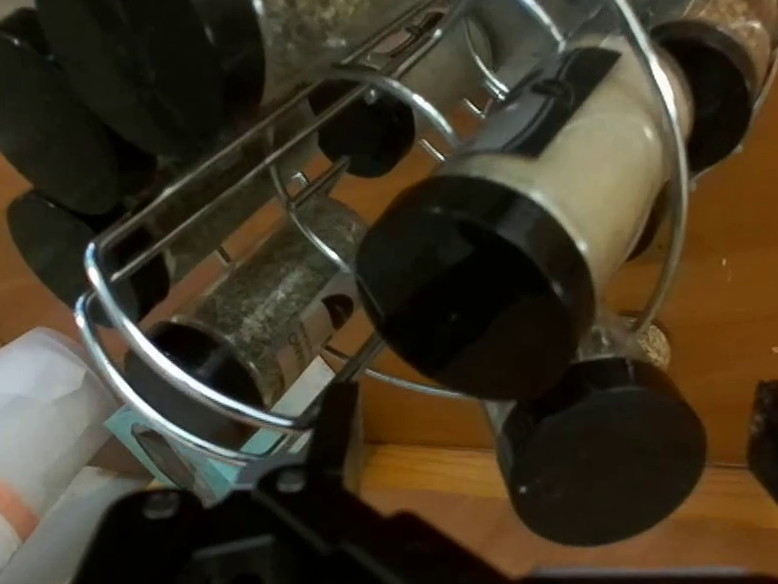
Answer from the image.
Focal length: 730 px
If a scanner read this picture from top to bottom, which of the jar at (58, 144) or the large black cap at (474, 276) would get scanned first? Answer: the jar
If the two objects switched spots, which would shift right in the camera's view, the jar or the large black cap at (474, 276)? Answer: the jar
If I poke the left side of the large black cap at (474, 276), as seen in the image, does it move closer to the jar? Answer: no
Sweeping upward from the bottom border of the picture, would the jar be reached after the large black cap at (474, 276)? Answer: yes
